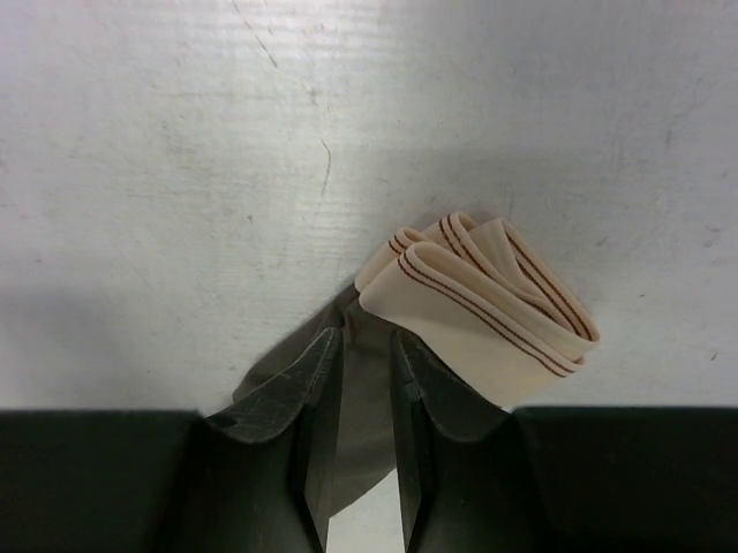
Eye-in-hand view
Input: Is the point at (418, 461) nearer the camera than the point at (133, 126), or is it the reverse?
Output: the point at (418, 461)
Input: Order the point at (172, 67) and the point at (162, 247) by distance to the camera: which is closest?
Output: the point at (172, 67)
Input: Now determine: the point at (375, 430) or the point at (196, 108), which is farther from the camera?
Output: the point at (375, 430)
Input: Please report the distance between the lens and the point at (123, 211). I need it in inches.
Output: 7.3 inches
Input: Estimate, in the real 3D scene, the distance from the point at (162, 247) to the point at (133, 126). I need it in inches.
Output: 1.9 inches
